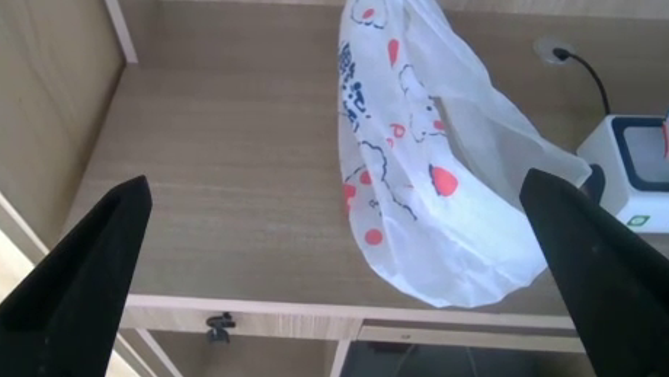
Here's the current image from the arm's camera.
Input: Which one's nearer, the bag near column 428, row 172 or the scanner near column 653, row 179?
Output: Of the two, the bag near column 428, row 172 and the scanner near column 653, row 179, the one nearest the camera is the bag.
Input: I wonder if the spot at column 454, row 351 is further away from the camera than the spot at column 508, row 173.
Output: Yes.
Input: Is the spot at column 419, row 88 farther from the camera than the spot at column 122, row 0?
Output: No.
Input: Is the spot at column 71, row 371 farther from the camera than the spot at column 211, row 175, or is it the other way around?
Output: Of the spot at column 71, row 371 and the spot at column 211, row 175, the one with the larger depth is the spot at column 211, row 175.
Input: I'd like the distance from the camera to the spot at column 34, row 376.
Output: The range from the camera to the spot at column 34, row 376 is 0.070 m.
